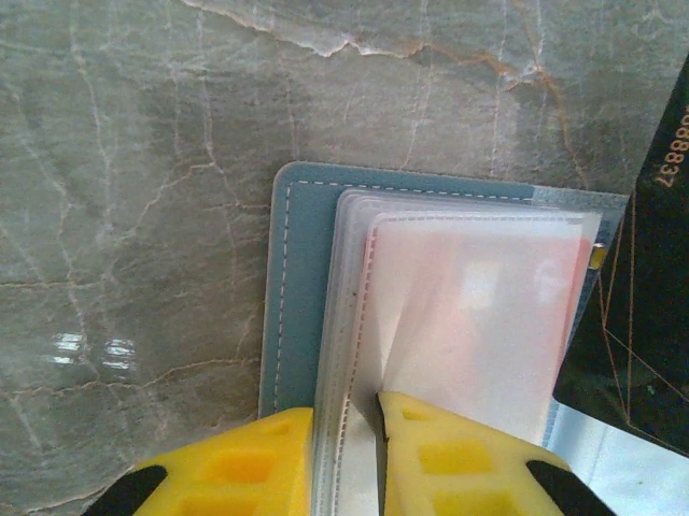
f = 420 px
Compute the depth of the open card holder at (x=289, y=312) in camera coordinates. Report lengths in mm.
94
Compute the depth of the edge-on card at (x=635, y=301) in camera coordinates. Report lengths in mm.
88
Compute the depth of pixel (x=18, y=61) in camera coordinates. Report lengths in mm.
71
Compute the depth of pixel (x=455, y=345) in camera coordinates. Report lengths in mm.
91
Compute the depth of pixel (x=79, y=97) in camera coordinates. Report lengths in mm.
74
